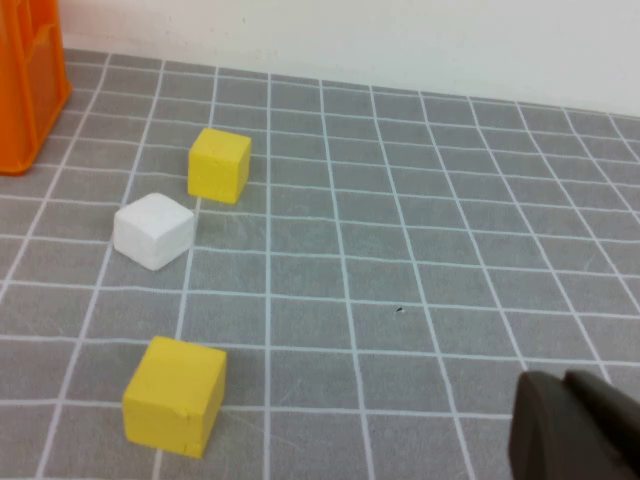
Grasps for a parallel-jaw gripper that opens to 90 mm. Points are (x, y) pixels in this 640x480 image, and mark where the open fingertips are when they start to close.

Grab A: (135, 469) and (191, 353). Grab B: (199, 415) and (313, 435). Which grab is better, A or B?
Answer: A

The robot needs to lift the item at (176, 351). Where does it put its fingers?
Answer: [[117, 394], [238, 423]]

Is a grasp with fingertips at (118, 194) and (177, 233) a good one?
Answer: No

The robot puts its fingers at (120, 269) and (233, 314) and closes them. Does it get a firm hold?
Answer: No

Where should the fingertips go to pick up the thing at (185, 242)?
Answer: [[83, 251], [221, 234]]

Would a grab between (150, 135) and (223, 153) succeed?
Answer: No

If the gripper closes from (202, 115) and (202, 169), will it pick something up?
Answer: No

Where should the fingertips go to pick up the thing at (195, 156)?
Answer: [[180, 168], [259, 184]]

